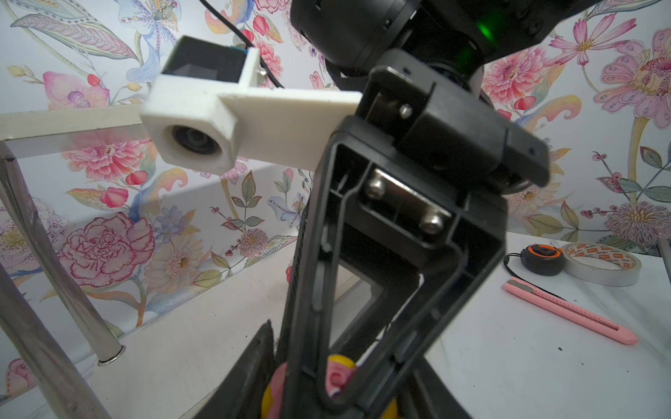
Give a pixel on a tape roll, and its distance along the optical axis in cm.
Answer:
[603,266], 38.5 cm

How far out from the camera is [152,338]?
357 millimetres

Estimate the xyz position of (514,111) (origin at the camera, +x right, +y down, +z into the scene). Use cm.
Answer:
(43.4, -20.3, 55.8)

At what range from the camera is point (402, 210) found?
2.98 inches

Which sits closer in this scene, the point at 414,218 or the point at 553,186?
the point at 414,218

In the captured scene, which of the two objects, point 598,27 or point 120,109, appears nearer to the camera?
point 120,109

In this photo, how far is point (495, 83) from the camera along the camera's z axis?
1.863 ft

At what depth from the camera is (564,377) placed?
27.5 cm

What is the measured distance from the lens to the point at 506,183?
0.08 metres

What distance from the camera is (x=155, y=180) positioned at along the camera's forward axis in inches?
20.82

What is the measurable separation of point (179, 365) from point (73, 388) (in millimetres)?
123

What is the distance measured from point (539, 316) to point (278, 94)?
0.47 meters

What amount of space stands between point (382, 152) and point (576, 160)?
0.68 m

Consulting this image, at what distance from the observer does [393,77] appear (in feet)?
0.23

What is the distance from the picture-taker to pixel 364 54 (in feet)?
0.44

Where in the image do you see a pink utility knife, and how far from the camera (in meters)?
(570, 311), 0.338 meters

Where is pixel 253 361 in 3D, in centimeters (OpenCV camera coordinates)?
(-2.3, 4.4, 7.1)

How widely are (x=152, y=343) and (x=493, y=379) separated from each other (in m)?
0.47

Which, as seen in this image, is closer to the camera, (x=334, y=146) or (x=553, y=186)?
(x=334, y=146)
